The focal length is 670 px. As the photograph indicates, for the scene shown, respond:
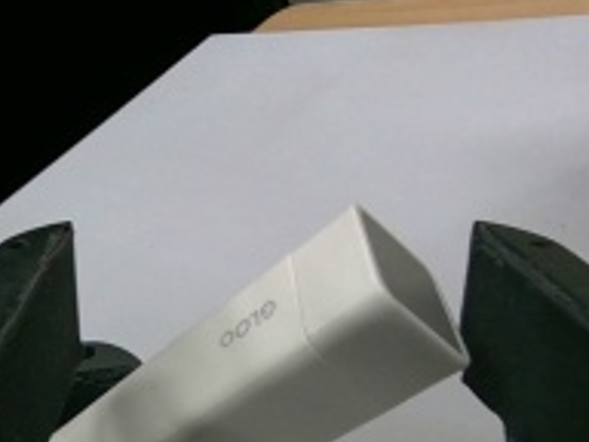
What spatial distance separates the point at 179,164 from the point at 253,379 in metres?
0.361

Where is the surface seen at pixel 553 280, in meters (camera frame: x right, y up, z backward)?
(0.030, -0.007, -0.082)

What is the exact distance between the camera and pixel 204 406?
87mm

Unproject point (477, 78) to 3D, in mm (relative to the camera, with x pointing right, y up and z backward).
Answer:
(100, 80, -388)

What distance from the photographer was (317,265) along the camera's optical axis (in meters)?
0.087

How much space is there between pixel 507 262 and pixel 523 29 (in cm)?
36.3

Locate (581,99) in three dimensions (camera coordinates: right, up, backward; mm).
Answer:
(136, 58, -339)

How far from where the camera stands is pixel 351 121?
1.309 ft

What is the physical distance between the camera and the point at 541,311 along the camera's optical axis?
0.267ft

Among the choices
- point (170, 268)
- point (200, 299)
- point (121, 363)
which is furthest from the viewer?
point (170, 268)

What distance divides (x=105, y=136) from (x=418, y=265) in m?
0.463

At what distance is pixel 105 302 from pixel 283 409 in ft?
0.894

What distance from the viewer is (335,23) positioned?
0.575 m

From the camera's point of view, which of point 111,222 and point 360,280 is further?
point 111,222

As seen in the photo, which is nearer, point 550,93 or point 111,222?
point 550,93

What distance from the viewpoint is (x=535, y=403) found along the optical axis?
0.084m

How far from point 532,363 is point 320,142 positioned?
315mm

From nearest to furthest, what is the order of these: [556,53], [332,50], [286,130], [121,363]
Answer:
[121,363], [556,53], [286,130], [332,50]

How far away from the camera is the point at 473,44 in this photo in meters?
0.420

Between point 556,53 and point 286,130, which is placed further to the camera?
point 286,130

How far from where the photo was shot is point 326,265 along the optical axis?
85mm

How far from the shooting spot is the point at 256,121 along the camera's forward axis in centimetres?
44.2

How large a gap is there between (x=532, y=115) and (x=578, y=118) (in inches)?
0.85
